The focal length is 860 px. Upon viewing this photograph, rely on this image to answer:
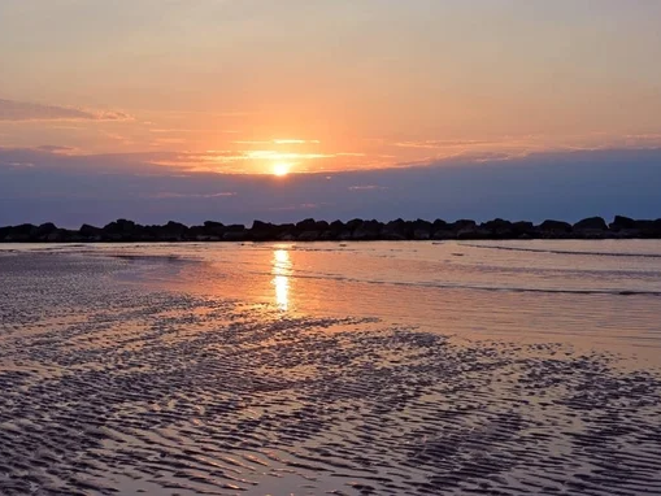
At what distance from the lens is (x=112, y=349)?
15.7 m

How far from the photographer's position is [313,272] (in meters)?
41.0

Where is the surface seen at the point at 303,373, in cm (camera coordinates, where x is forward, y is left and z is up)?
(1340, 42, -195)

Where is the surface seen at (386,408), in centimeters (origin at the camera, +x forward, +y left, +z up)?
(1070, -69, -199)

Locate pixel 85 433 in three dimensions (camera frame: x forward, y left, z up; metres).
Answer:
(9.37, 2.67, -2.02)

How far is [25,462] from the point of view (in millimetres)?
8124

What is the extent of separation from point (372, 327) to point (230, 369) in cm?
620

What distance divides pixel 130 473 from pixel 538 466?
12.3ft

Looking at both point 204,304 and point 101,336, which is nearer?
point 101,336

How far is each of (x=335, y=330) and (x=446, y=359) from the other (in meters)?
4.60

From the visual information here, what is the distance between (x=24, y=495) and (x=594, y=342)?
1217 centimetres

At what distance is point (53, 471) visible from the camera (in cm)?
783

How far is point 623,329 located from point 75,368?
11279mm

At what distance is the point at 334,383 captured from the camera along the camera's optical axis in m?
12.5

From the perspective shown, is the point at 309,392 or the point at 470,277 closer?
the point at 309,392

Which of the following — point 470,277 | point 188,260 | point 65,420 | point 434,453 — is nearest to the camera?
point 434,453

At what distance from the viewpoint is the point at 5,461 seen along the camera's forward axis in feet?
26.7

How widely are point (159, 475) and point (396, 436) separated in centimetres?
270

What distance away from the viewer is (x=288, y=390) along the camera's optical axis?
39.4ft

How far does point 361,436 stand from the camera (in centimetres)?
922

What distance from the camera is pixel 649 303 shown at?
77.4 ft

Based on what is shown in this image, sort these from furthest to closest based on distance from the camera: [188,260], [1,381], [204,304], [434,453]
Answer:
1. [188,260]
2. [204,304]
3. [1,381]
4. [434,453]

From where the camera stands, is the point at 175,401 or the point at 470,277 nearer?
the point at 175,401
